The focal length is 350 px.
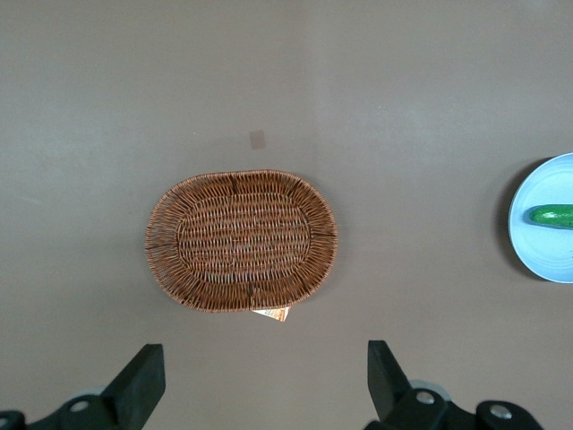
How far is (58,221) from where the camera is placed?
56.7 centimetres

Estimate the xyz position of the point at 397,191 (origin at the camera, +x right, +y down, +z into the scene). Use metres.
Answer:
(0.181, -0.048, 0.581)

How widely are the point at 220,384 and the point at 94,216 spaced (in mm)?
360

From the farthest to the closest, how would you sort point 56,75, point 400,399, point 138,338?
point 138,338
point 56,75
point 400,399

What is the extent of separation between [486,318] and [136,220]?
627 mm

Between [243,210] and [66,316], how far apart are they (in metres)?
0.35

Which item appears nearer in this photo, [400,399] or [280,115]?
[400,399]

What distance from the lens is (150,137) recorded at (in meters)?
0.56

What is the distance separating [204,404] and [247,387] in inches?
3.26

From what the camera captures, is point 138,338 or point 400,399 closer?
point 400,399

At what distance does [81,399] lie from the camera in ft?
0.32

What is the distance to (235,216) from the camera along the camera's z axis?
1.870 ft

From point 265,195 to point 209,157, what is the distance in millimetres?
111

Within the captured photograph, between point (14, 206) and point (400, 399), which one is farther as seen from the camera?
point (14, 206)

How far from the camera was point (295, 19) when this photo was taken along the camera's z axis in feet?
1.77

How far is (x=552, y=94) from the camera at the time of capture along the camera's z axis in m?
0.57

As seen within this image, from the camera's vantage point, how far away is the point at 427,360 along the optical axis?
2.024 ft

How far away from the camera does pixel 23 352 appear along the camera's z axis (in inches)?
23.26

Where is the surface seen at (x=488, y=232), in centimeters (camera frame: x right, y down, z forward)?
(34.3, 2.2, 59.4)

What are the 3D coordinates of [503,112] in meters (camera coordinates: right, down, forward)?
(0.354, -0.177, 0.568)

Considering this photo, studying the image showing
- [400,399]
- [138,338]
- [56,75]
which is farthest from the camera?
[138,338]

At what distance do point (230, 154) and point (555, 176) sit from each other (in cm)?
54.3

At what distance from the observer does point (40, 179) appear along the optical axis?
22.01 inches
